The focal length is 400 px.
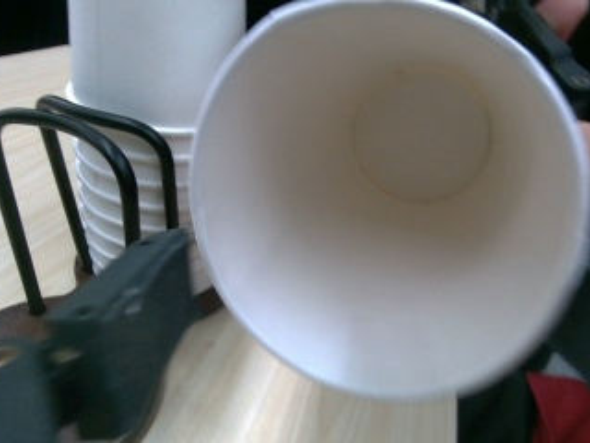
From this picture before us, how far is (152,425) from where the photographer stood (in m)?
0.200

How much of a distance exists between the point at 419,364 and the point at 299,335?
27mm

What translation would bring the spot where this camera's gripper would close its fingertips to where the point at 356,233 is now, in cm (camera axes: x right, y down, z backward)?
(0.4, -0.4, -1.7)

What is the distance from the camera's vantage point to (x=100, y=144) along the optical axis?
15.6 cm

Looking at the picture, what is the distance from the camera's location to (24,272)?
0.685ft

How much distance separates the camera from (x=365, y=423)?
21.9 centimetres

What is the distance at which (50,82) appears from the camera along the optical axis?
49.7 cm

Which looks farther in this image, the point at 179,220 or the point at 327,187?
the point at 179,220

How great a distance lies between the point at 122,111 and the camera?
0.177 metres

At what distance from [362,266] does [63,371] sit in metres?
0.075

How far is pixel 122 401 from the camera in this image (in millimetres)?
76

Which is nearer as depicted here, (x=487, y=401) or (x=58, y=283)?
(x=58, y=283)

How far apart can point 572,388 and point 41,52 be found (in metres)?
0.720

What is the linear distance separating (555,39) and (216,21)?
139 mm

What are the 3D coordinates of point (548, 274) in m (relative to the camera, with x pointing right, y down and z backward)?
(0.043, 0.009, -0.065)

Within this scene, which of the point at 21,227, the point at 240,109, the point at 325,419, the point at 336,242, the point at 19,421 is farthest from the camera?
the point at 325,419

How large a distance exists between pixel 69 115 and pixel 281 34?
145 mm

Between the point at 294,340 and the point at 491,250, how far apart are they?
5.2 cm

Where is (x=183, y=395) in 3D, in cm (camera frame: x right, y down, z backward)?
(-5.9, 9.2, -21.5)

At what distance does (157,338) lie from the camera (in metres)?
0.087

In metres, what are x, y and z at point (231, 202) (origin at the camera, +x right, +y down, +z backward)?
(-0.014, -0.004, -0.089)

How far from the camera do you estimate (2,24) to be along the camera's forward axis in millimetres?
1158

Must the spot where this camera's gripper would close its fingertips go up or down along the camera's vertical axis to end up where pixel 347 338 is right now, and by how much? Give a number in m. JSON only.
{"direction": "down", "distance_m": 0.019}

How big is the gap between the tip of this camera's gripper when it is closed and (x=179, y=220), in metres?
0.128

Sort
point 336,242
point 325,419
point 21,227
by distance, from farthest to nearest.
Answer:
point 325,419, point 21,227, point 336,242

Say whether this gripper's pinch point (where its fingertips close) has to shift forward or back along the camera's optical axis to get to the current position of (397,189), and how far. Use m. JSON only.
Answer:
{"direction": "forward", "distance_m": 0.049}

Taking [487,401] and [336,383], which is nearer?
[336,383]
